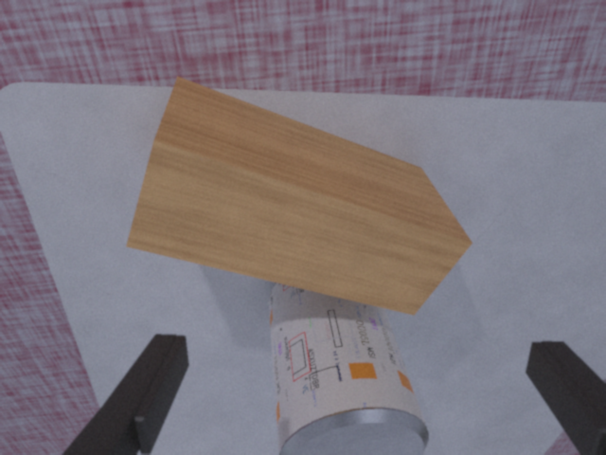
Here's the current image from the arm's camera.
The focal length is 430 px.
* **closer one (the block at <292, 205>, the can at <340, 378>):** the block
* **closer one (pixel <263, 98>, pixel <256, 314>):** pixel <263, 98>
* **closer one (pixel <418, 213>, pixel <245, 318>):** pixel <418, 213>
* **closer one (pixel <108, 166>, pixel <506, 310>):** pixel <108, 166>
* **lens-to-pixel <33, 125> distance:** 21 cm
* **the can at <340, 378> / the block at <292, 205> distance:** 9 cm
